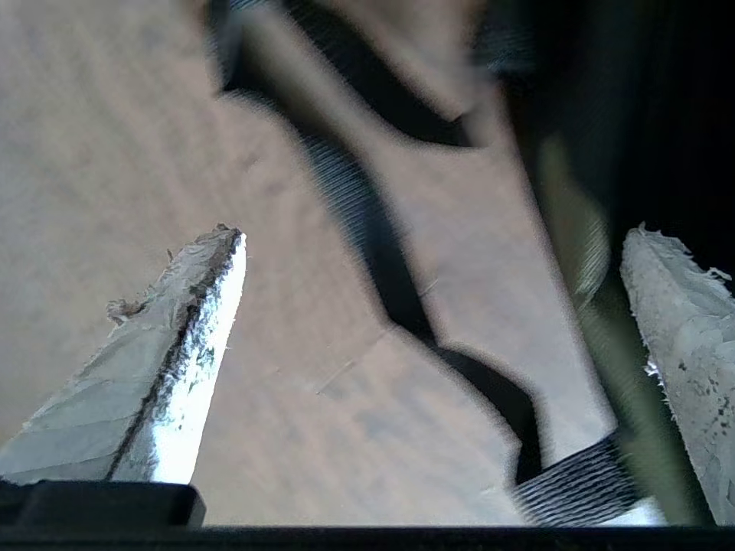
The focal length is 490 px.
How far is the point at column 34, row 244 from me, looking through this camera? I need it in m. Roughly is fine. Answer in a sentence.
The point at column 34, row 244 is at a depth of 0.35 meters.
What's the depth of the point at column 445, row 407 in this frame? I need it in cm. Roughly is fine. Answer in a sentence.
The point at column 445, row 407 has a depth from the camera of 33 centimeters.
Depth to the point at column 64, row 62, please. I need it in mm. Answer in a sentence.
The camera sees the point at column 64, row 62 at a depth of 282 millimeters.
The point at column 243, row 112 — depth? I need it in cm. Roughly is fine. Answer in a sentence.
The point at column 243, row 112 is at a depth of 27 centimeters.
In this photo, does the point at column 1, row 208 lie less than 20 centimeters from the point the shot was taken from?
No.
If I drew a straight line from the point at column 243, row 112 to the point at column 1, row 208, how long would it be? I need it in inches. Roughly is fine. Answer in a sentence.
The actual distance between the point at column 243, row 112 and the point at column 1, row 208 is close to 8 inches.
